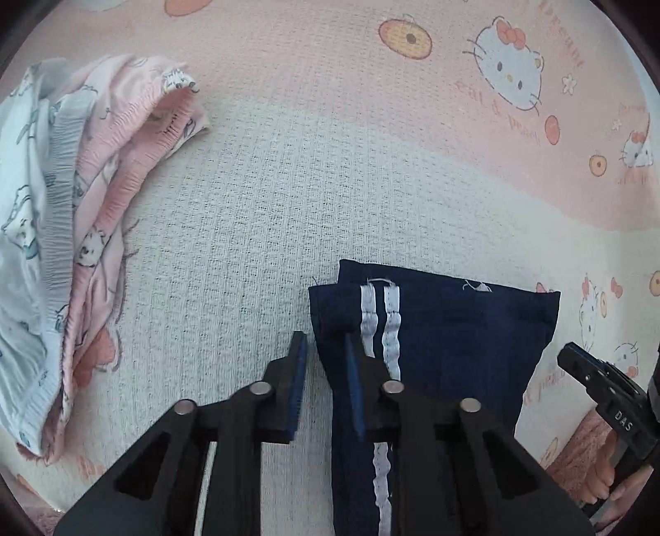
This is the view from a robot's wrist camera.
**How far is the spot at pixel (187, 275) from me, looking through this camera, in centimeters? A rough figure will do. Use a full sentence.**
The camera sees the spot at pixel (187, 275) at a depth of 13 centimeters.

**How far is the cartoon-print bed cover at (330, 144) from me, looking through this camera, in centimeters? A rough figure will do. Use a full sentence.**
The camera sees the cartoon-print bed cover at (330, 144) at a depth of 16 centimeters.

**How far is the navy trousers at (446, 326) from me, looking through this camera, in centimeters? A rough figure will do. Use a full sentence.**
The camera sees the navy trousers at (446, 326) at a depth of 15 centimeters.

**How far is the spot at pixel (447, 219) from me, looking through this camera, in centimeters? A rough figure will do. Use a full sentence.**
The camera sees the spot at pixel (447, 219) at a depth of 18 centimeters.

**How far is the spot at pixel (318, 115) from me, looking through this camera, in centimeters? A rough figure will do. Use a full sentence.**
The camera sees the spot at pixel (318, 115) at a depth of 17 centimeters.

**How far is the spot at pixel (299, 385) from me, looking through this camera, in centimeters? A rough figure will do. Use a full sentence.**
The camera sees the spot at pixel (299, 385) at a depth of 9 centimeters.

